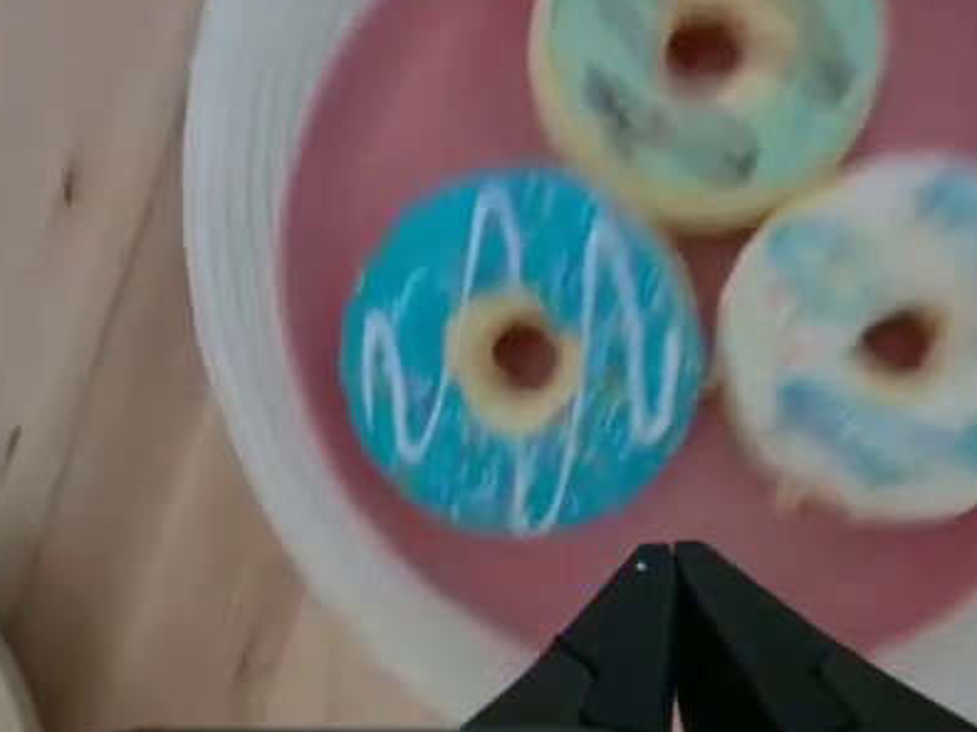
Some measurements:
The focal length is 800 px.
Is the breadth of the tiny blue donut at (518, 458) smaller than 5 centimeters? no
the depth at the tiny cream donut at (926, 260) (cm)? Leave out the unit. 17.4
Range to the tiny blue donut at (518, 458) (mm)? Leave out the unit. 180
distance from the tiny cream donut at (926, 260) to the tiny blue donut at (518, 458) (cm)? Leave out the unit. 9.9
